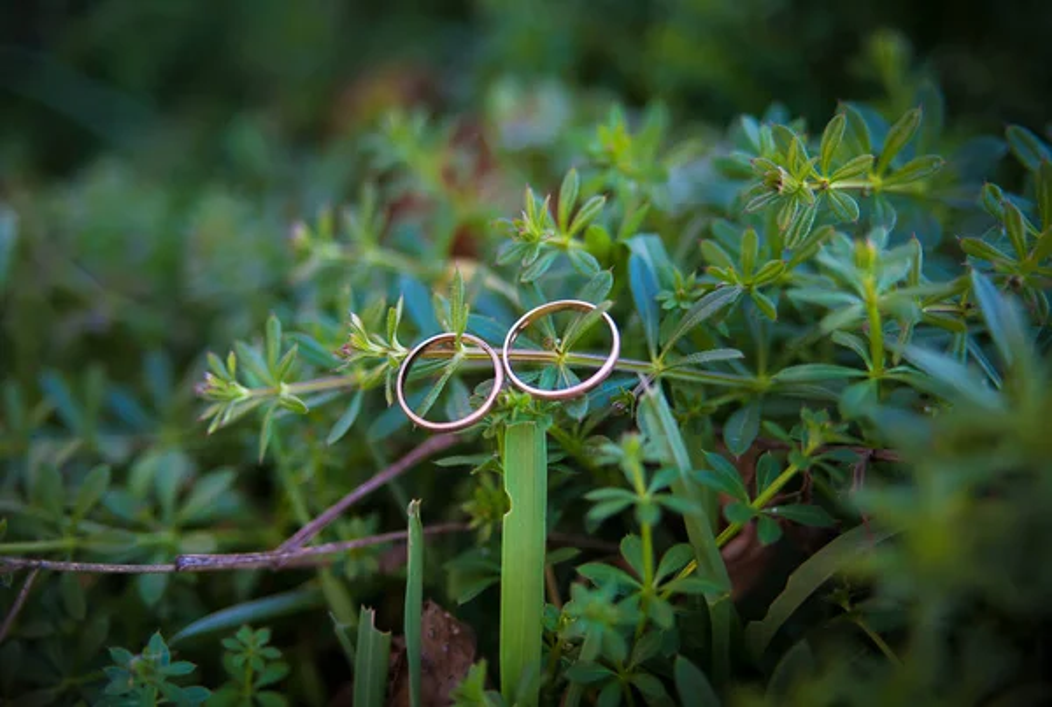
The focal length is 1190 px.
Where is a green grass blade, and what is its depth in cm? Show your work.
Location: (695, 525)
Opposite edges: (656, 388), (726, 676)
Size in pixels = √((726 - 656)² + (676 - 388)²) = 296 px
True size ≈ 5.2 cm
Depth = focal length × true size / size in pixels = 1190 × 5.2 / 296 = 20.9 cm
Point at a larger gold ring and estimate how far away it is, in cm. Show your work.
Location: (572, 388)
Opposite edges: (502, 351), (619, 351)
Size in pixels = 619 - 502 = 117 px
True size ≈ 2.1 cm
Depth = focal length × true size / size in pixels = 1190 × 2.1 / 117 = 21.4 cm
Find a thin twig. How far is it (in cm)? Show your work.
Location: (367, 490)
Opposite edges: (276, 551), (451, 434)
Size in pixels = √((451 - 276)² + (551 - 434)²) = 211 px
True size ≈ 4.4 cm
Depth = focal length × true size / size in pixels = 1190 × 4.4 / 211 = 24.8 cm
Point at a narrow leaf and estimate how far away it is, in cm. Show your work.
Location: (810, 581)
Opposite edges: (747, 642), (868, 528)
Size in pixels = √((868 - 747)² + (642 - 528)²) = 166 px
True size ≈ 3.0 cm
Depth = focal length × true size / size in pixels = 1190 × 3.0 / 166 = 21.5 cm
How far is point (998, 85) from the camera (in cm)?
32.5
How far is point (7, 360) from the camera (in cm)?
32.5
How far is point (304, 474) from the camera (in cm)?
25.3
